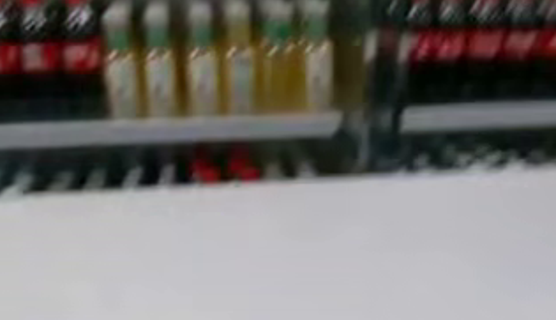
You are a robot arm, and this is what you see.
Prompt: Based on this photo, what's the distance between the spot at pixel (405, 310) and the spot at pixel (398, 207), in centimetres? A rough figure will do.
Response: 17

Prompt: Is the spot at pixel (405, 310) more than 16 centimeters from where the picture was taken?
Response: yes

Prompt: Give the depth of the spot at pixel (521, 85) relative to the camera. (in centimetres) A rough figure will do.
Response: 119

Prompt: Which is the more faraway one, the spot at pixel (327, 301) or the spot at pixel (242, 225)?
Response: spot at pixel (242, 225)

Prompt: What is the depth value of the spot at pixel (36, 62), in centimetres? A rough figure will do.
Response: 100

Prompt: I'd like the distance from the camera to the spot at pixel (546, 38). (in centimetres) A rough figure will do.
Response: 116

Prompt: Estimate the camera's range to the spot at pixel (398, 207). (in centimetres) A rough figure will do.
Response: 54

